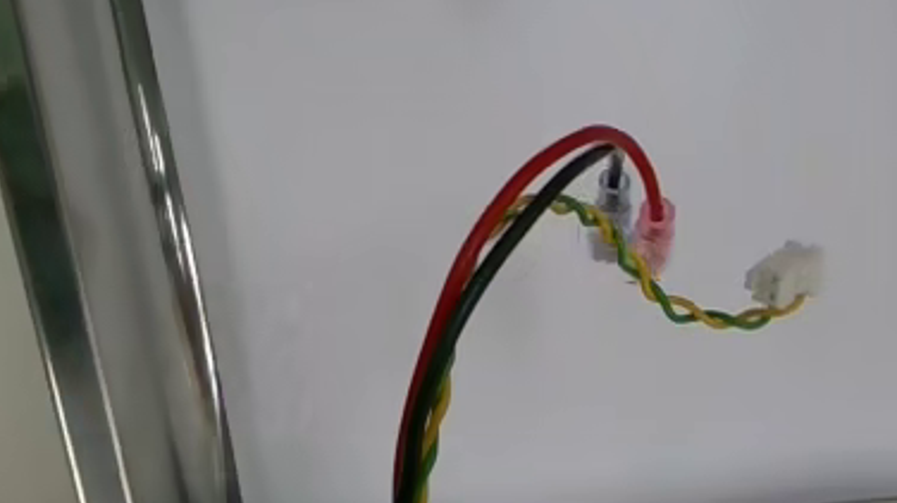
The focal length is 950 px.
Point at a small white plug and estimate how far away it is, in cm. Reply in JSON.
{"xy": [790, 275], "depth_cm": 21.4}
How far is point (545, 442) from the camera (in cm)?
22.3
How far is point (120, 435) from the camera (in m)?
0.190
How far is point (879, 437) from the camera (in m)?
0.224
